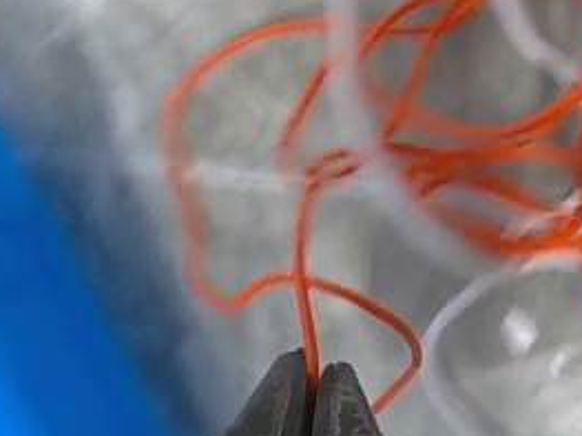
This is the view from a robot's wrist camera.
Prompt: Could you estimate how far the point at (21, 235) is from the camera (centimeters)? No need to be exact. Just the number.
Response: 17

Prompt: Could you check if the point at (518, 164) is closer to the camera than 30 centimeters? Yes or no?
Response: Yes.

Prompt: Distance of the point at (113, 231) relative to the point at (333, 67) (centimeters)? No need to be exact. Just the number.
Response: 7

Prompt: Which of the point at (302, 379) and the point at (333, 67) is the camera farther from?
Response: point at (333, 67)

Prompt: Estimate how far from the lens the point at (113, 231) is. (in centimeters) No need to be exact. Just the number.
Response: 20

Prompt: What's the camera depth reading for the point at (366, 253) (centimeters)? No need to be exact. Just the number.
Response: 18

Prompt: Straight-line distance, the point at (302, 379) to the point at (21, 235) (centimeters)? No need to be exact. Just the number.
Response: 7

